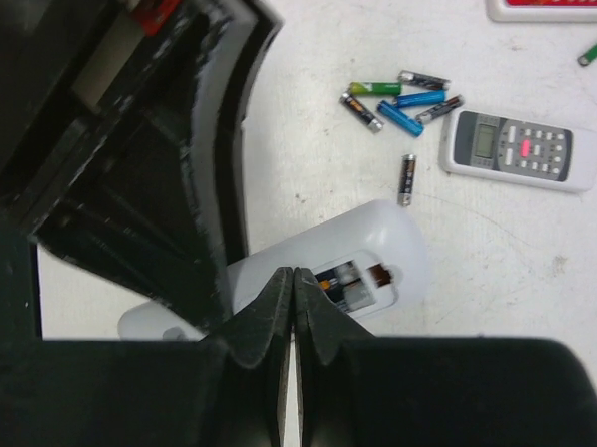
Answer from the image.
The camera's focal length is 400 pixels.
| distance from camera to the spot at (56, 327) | 32 cm |
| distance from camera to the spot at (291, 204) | 33 cm |
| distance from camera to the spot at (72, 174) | 11 cm |
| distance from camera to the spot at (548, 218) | 34 cm |
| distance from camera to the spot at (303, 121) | 33 cm |
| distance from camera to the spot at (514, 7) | 33 cm |
